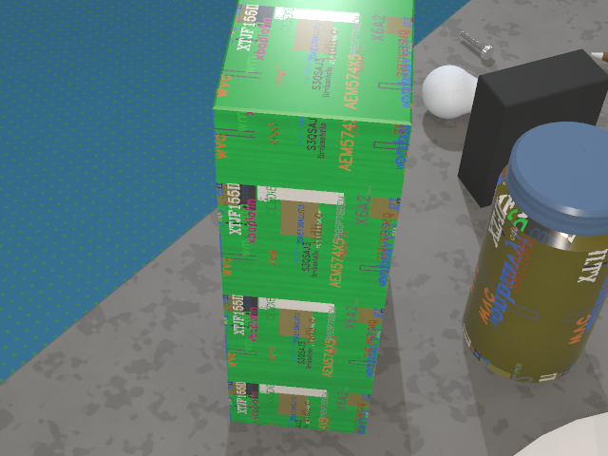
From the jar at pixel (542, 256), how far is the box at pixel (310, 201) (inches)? roughly 4.6 inches
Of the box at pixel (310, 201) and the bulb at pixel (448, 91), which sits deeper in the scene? the bulb
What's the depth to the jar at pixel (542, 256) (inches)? roughly 15.5 inches
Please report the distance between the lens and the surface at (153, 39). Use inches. roughly 69.5 inches
